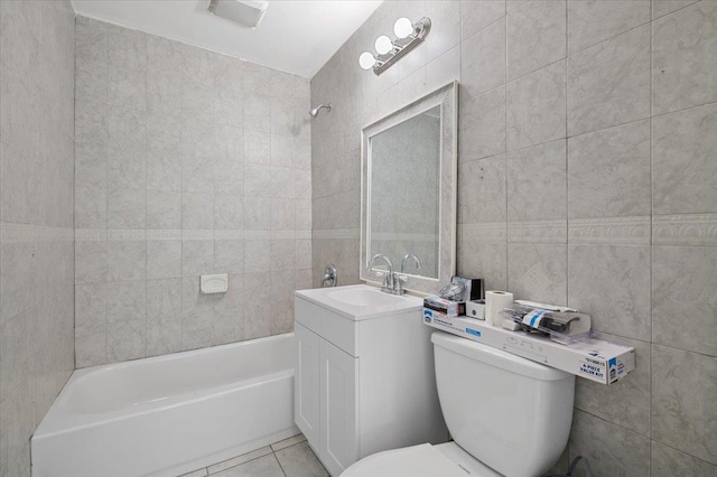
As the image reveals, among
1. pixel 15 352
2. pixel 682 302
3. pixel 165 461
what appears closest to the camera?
pixel 682 302

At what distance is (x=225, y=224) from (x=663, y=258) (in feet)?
7.82

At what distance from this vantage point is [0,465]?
102 cm

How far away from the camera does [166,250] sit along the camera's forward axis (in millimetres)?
2232

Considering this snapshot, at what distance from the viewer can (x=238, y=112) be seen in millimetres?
2455

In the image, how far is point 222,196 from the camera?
240 cm

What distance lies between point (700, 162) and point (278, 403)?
199 centimetres

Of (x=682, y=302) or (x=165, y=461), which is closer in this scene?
(x=682, y=302)

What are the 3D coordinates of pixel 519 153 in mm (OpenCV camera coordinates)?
(583, -307, 1177)

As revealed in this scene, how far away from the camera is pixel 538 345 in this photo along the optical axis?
914mm

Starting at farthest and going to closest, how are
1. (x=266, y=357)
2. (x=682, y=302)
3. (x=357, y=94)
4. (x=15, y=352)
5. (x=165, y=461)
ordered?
(x=266, y=357) > (x=357, y=94) > (x=165, y=461) > (x=15, y=352) > (x=682, y=302)

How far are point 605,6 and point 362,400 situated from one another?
1.50 meters

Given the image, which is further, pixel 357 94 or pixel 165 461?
pixel 357 94

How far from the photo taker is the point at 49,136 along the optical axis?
151 cm

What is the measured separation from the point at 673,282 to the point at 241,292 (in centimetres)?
239

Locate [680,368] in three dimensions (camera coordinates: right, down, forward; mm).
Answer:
(809, 328, 815)

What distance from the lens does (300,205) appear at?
8.92ft

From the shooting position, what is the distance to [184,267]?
229 cm

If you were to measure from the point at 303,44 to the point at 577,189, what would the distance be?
2066mm

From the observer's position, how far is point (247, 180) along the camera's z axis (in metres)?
2.49

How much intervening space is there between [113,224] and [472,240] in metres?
2.17

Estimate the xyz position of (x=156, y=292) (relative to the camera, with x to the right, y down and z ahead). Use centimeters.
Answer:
(-137, 37, 220)
